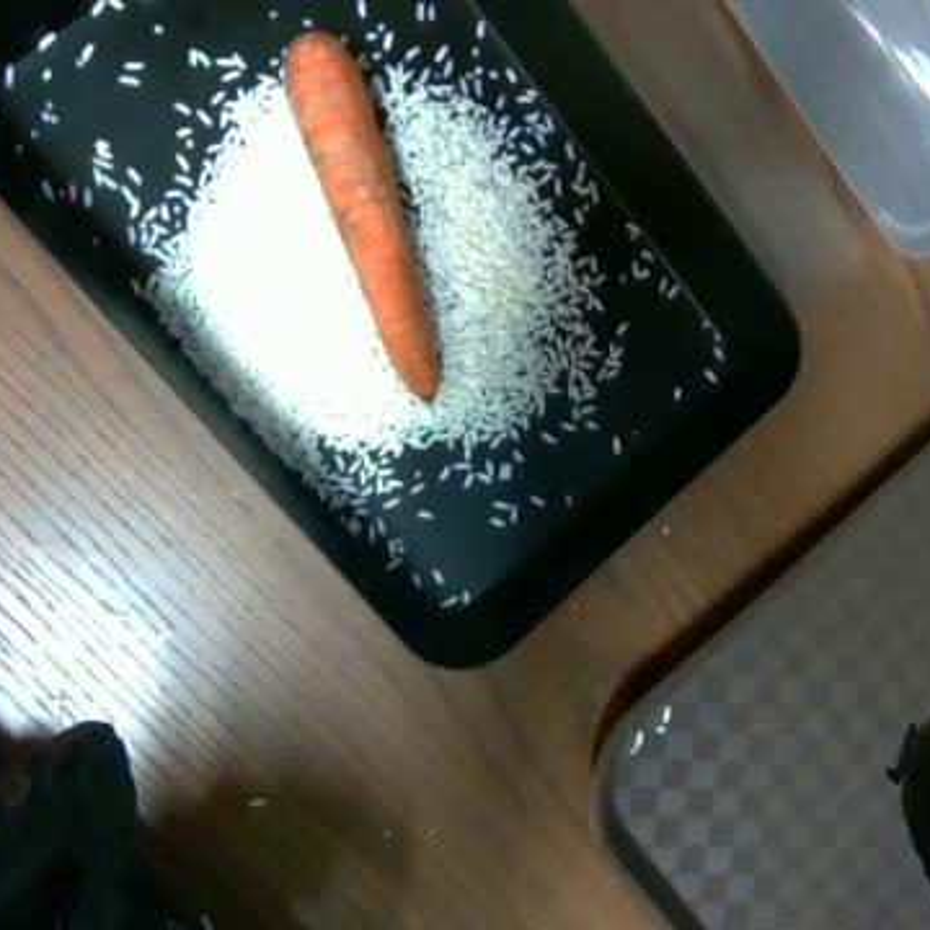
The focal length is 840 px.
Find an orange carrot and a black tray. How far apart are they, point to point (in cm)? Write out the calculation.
Orange carrot: pixel (331, 104), depth ≈ 28.1 cm
Black tray: pixel (716, 331), depth ≈ 34.4 cm
Difference in the image plane ≈ 15.9 cm
Depth difference = 34.4 − 28.1 = 6.3 cm
Distance = √(difference in the image plane² + depth difference²) = √(15.9² + 6.3²) = 17.1 cm
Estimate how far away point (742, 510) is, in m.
0.356
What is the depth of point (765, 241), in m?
0.352
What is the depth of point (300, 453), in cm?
30.8
